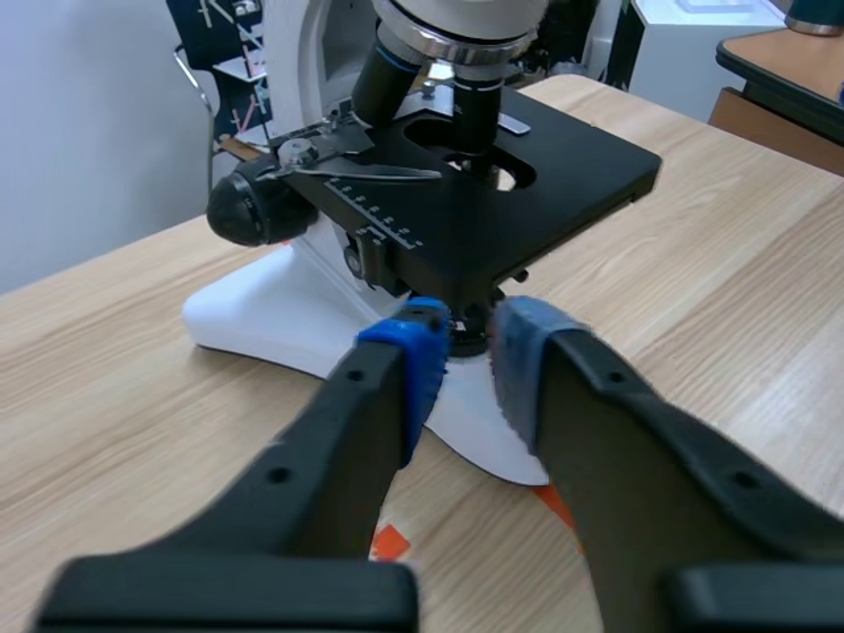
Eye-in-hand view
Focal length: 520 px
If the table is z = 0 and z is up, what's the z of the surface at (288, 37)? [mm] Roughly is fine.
The surface at (288, 37) is 218mm above the table.

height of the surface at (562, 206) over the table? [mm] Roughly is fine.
Relative to the table, the height of the surface at (562, 206) is 183mm.

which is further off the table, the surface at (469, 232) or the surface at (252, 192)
The one that's higher is the surface at (469, 232).

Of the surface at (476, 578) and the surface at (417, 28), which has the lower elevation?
Of the surface at (476, 578) and the surface at (417, 28), the surface at (476, 578) is lower.

